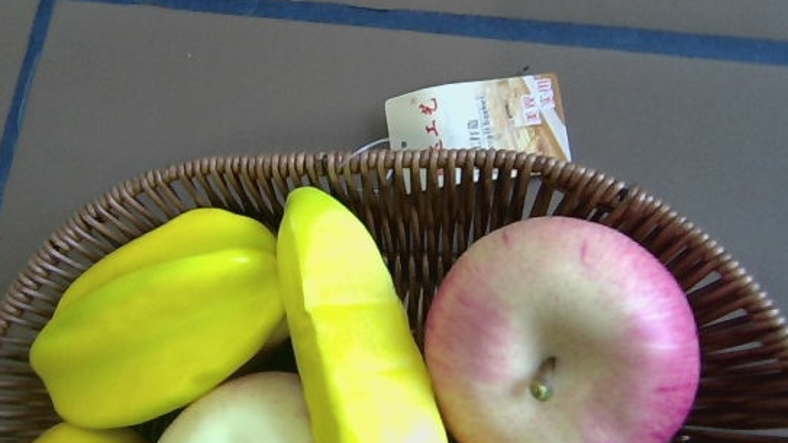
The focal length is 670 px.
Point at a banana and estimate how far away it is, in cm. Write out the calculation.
Location: (371, 404)
Edges: (304, 393), (423, 366)
Apparent size = sqrt((423 - 304)^2 + (393 - 366)^2) = 122 px
Real size: about 3.6 cm
Distance = focal length * real size / apparent size = 670 * 3.6 / 122 = 19.8 cm
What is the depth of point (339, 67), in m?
0.30
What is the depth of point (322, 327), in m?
0.20
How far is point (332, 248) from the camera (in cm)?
20.9
